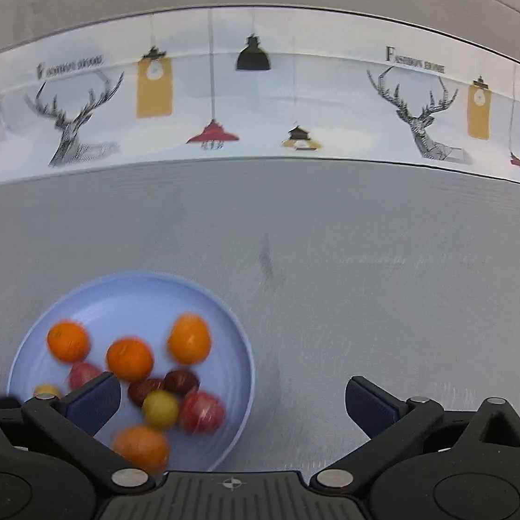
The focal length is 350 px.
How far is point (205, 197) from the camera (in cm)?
41.9
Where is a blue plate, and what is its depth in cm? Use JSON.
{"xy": [136, 303], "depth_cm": 30.8}
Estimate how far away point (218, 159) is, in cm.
48.3
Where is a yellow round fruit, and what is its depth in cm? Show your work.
Pixel: (160, 404)
Edge pixels: (143, 403), (178, 415)
Apparent size = √((178 − 143)² + (415 − 403)²) = 37 px
Physical size ≈ 2.5 cm
Distance from the camera = focal length × physical size / apparent size = 350 × 2.5 / 37 = 23.6 cm
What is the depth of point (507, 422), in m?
0.065
